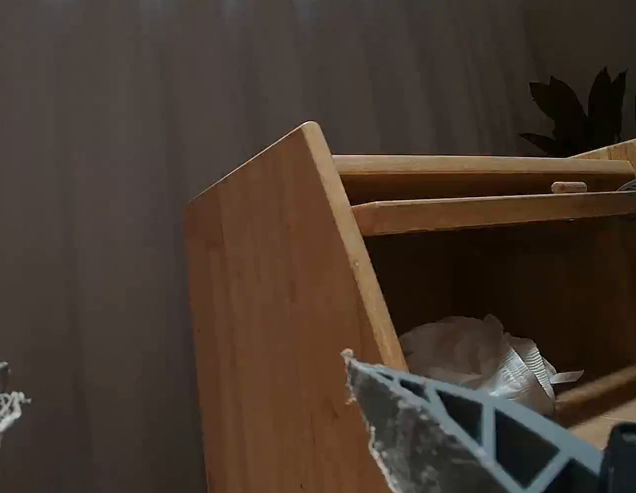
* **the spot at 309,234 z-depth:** 31.4 centimeters
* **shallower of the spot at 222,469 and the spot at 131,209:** the spot at 222,469
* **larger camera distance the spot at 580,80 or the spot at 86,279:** the spot at 580,80
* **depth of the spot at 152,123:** 111.9 centimeters
